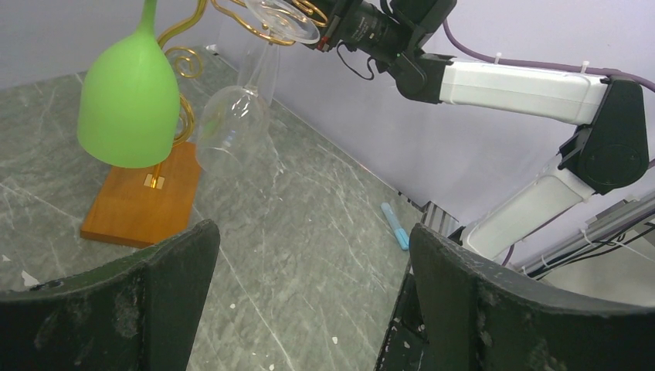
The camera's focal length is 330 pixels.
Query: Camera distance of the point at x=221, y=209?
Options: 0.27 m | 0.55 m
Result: 0.55 m
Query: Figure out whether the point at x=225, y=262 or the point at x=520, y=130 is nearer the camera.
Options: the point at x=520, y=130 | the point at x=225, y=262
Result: the point at x=225, y=262
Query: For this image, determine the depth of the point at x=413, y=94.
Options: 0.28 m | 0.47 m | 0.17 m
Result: 0.47 m
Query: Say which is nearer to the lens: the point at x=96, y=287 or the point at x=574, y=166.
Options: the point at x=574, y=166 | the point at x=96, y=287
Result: the point at x=96, y=287
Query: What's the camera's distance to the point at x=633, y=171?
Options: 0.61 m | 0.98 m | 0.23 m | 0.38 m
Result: 0.38 m
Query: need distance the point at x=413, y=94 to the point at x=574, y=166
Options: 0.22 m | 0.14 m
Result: 0.22 m
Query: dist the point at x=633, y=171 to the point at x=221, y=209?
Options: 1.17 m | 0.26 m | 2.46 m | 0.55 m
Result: 0.55 m
